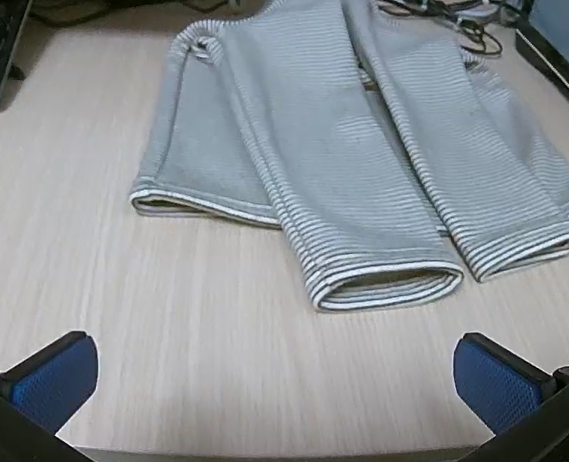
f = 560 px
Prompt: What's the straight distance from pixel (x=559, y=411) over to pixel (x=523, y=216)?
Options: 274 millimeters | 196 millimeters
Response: 274 millimeters

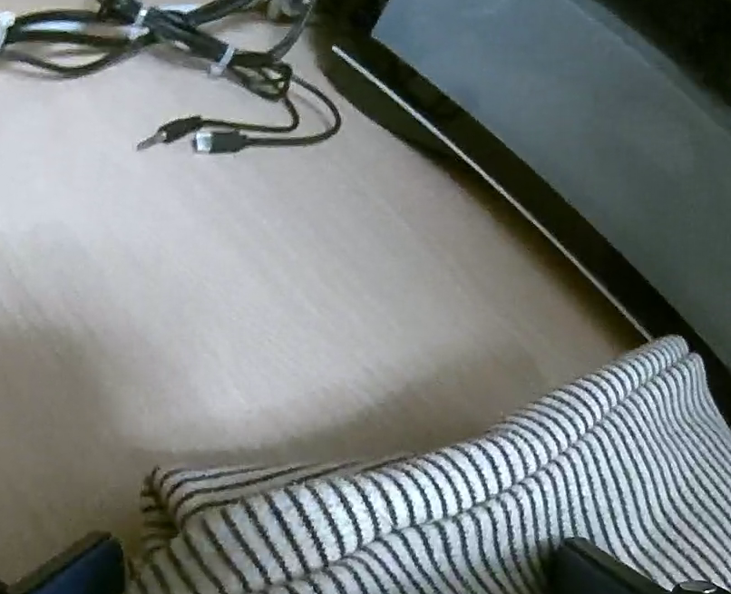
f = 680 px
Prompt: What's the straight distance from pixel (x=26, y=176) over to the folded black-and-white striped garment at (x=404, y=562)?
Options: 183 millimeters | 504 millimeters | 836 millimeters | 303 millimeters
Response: 183 millimeters

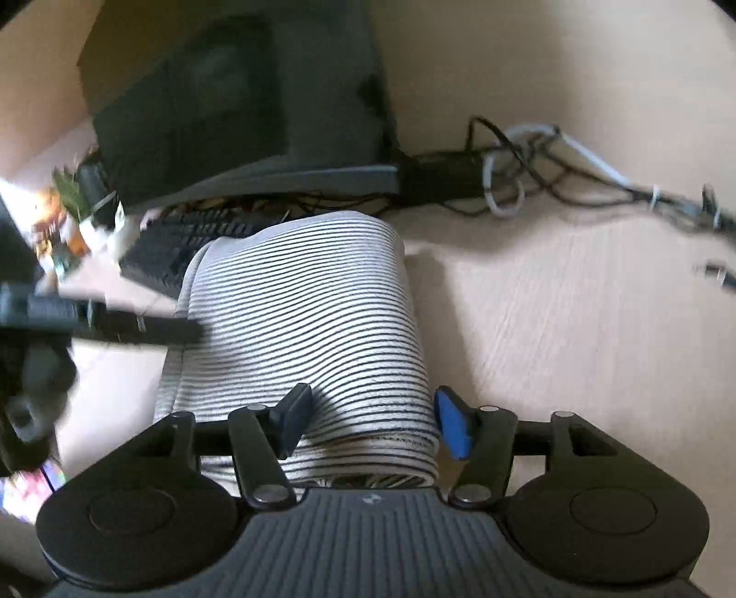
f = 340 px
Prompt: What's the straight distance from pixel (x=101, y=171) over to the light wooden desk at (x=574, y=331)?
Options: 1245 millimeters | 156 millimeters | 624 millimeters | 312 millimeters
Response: 1245 millimeters

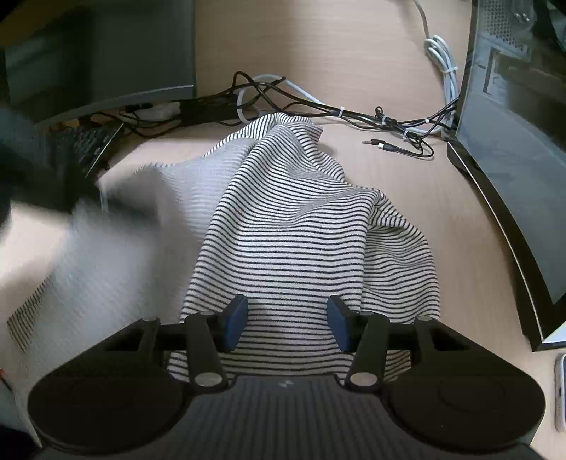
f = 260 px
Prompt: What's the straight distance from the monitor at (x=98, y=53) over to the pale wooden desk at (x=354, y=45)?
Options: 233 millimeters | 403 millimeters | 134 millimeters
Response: 403 millimeters

